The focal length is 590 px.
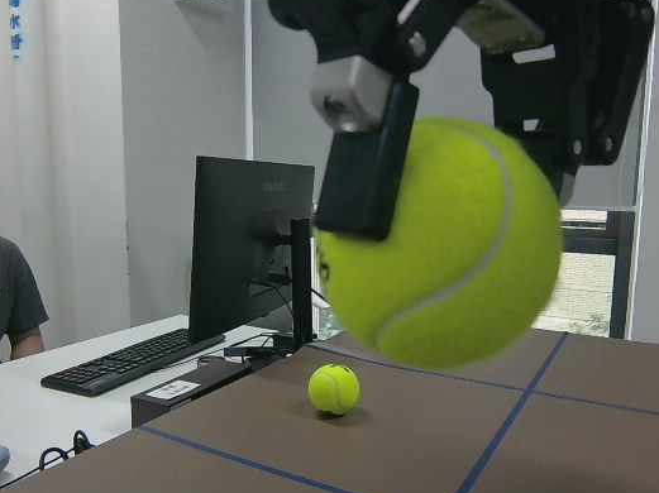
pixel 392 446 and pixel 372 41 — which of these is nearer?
pixel 372 41

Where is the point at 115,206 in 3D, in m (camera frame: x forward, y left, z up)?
(2.285, 0.832, 0.155)

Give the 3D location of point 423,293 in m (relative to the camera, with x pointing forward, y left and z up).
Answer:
(0.140, -0.022, -0.011)

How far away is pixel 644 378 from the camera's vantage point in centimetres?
94.2

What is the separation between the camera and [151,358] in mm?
1270

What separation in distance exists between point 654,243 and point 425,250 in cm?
231.6

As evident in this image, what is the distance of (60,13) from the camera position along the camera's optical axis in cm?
230.1

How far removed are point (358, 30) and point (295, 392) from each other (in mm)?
775

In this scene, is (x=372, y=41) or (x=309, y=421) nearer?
(x=372, y=41)

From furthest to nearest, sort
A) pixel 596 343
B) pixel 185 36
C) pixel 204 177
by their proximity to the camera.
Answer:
pixel 185 36 → pixel 596 343 → pixel 204 177

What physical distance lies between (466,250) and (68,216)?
2.50 metres

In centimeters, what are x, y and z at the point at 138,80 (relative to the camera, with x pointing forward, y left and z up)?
(231.4, 74.7, 65.0)

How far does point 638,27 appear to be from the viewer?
0.642ft

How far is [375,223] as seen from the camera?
136 mm

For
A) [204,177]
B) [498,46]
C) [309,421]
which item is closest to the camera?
[498,46]

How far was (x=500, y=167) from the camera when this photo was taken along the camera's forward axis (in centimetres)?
14.2

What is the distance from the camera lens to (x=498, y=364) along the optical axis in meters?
1.00

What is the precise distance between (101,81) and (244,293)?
1.51 meters

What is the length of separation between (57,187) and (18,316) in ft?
3.03

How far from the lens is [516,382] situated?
912 mm

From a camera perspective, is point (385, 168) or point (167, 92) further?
point (167, 92)

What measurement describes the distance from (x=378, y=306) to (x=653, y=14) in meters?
0.14

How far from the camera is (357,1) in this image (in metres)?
0.13
